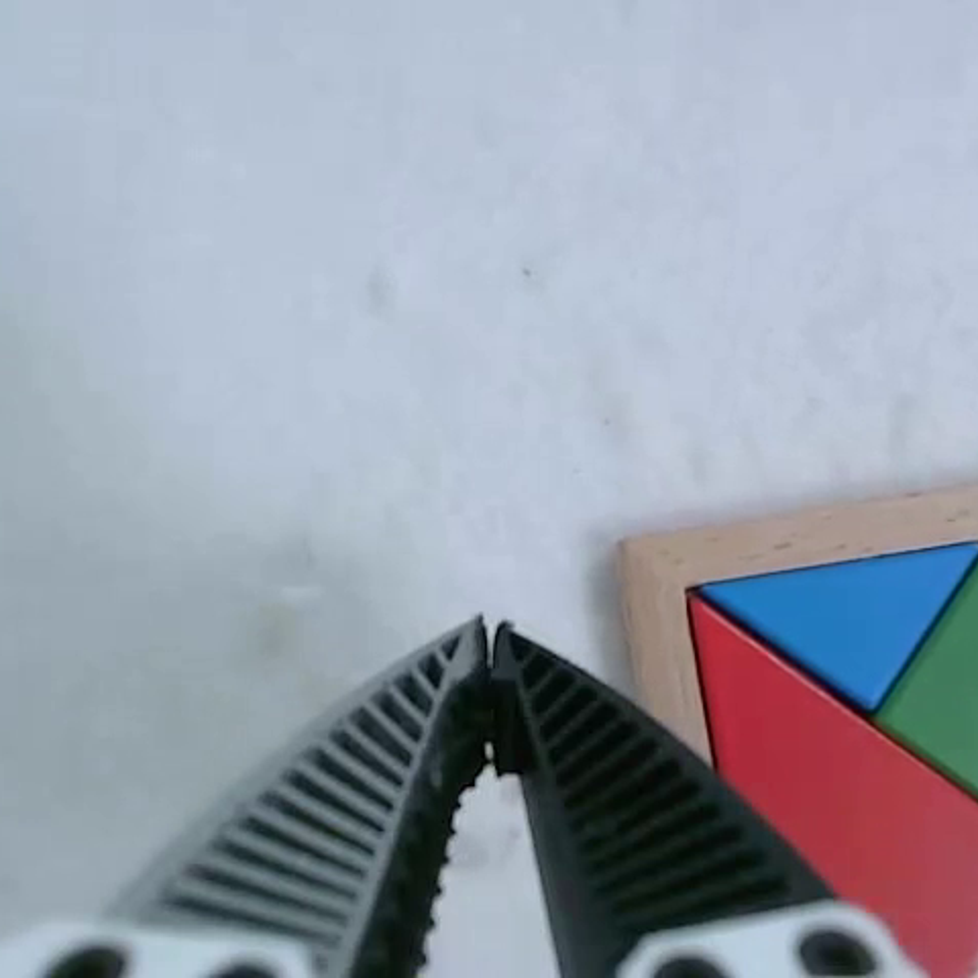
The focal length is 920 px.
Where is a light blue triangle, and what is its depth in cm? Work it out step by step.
Position in the image: (850, 620)
Opposite edges: (839, 562), (861, 705)
Size in pixels = √((861 − 839)² + (705 − 562)²) = 145 px
Real size ≈ 2.3 cm
Depth = focal length × real size / size in pixels = 920 × 2.3 / 145 = 14.6 cm
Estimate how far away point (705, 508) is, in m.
0.161
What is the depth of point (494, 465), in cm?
16.5
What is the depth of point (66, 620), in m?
0.164
